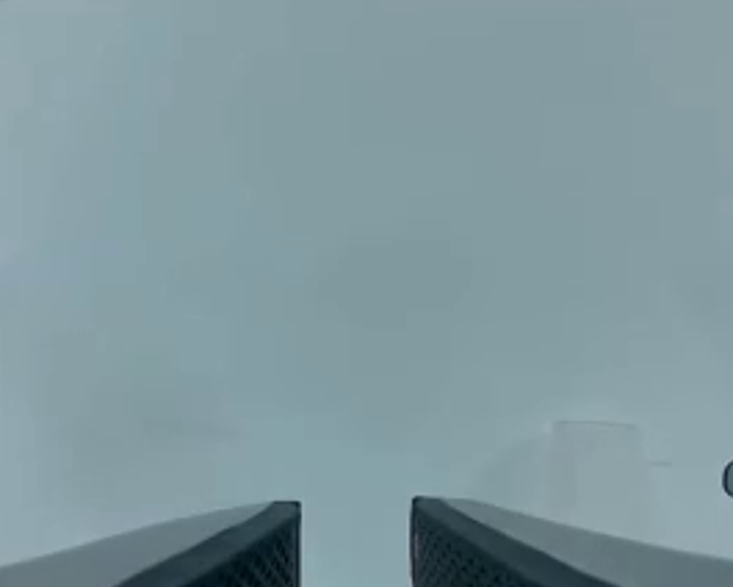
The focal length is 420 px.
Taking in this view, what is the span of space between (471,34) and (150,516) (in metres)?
1.024

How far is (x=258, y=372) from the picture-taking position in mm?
629

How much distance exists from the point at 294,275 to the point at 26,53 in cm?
98.7

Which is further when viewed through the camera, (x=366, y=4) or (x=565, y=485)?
(x=366, y=4)

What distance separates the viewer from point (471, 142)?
0.658 meters

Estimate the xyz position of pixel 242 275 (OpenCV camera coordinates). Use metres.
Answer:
(-0.201, -0.029, 0.657)

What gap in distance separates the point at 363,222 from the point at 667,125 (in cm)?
58.4

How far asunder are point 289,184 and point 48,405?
60.9 cm

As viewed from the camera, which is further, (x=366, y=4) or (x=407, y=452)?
(x=366, y=4)

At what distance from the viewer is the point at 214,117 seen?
0.711 metres

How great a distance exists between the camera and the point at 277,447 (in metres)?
0.607

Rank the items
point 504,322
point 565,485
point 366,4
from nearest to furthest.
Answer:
point 565,485 → point 504,322 → point 366,4

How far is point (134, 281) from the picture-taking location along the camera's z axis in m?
0.675

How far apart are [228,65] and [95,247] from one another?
0.433m

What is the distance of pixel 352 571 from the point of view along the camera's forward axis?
55.9 centimetres

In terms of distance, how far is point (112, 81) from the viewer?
75.6 centimetres

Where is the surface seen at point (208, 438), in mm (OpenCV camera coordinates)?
(-249, 231, 619)

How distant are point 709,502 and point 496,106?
750 millimetres

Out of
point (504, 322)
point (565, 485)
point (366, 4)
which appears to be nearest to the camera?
point (565, 485)

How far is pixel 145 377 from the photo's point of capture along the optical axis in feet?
2.118

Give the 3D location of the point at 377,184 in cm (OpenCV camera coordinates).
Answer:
(1.8, -17.7, 66.1)

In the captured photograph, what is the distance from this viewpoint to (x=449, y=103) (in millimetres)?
673
